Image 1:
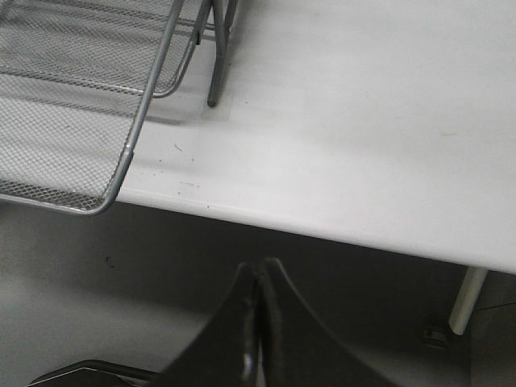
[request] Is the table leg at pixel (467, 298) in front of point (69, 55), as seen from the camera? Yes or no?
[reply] No.
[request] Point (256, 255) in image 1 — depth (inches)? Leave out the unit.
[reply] 44.5
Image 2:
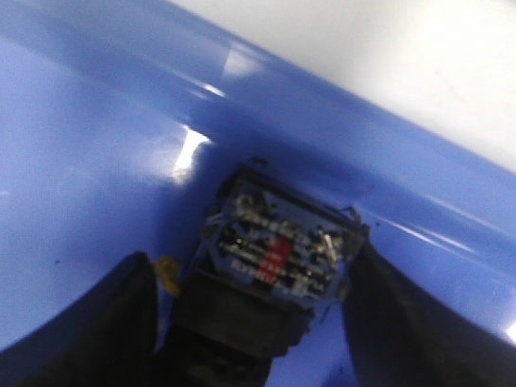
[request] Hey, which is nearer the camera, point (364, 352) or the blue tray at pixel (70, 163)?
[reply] point (364, 352)
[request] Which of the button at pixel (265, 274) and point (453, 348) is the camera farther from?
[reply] button at pixel (265, 274)
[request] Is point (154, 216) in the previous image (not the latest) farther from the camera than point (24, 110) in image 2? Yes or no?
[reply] Yes.
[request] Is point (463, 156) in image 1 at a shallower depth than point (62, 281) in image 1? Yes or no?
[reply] Yes.
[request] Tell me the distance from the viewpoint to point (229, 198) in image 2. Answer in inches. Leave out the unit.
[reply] 4.3
